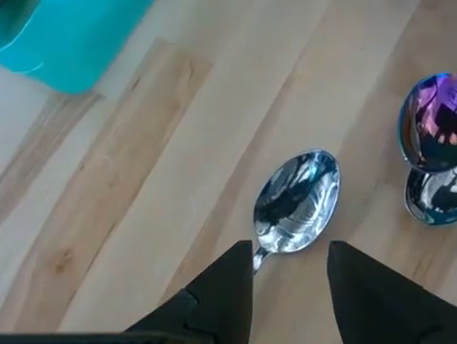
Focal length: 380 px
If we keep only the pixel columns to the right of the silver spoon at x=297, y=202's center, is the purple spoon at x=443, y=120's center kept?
yes

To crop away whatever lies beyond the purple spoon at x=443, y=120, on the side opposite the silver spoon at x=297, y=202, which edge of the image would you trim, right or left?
right

